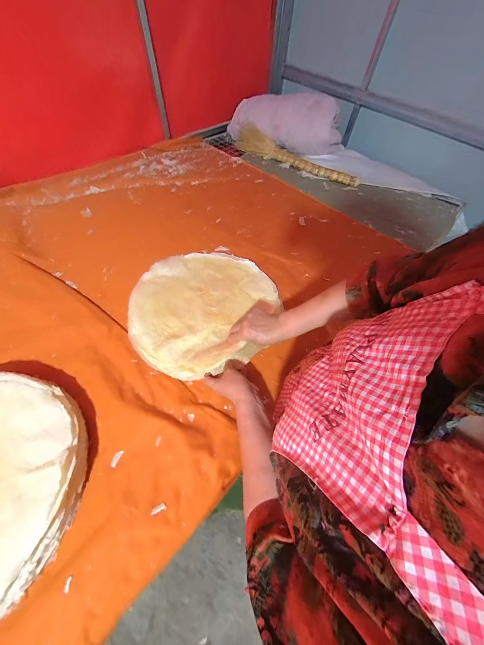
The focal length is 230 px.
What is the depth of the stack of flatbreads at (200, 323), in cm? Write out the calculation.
Edge pixels: (127, 306), (279, 306)
Real size: about 40.6 cm
Apparent size = 279 - 127 = 152 px
Distance = focal length * real size / apparent size = 230 * 40.6 / 152 = 61.4 cm
